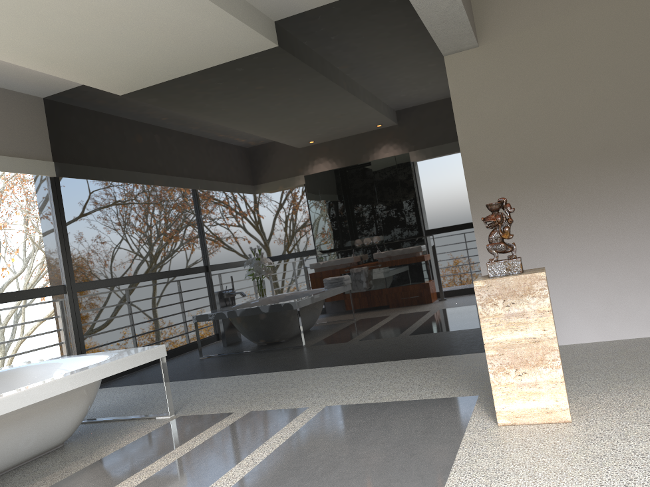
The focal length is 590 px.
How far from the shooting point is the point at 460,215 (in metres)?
4.58

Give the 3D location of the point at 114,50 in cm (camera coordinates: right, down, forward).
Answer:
(-164, -150, 456)

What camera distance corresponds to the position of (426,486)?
7.43ft

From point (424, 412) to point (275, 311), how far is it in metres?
2.18

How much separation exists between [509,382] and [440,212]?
6.75 feet

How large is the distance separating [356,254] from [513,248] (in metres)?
2.07

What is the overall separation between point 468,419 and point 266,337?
2.54m

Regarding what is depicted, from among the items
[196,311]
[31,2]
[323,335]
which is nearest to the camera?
[31,2]

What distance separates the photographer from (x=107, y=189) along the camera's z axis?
574cm

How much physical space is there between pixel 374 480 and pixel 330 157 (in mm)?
3047

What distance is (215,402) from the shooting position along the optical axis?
14.3 ft

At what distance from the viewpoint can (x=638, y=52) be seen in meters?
4.12

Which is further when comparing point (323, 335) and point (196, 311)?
point (196, 311)

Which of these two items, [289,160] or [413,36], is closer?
[413,36]

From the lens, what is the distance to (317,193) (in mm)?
4986

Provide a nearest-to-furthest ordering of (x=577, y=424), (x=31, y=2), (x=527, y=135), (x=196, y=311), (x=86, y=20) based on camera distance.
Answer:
(x=577, y=424) → (x=31, y=2) → (x=86, y=20) → (x=527, y=135) → (x=196, y=311)

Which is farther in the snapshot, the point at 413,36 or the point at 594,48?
the point at 413,36

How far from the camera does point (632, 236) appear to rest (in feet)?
13.7

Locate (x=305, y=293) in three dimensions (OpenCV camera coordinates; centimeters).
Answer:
(-17, 43, 506)

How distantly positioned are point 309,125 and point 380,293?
1.53m

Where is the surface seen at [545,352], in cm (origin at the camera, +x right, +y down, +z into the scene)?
(102, 50, 272)

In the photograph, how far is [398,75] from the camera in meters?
4.71

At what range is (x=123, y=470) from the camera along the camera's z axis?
3074 millimetres
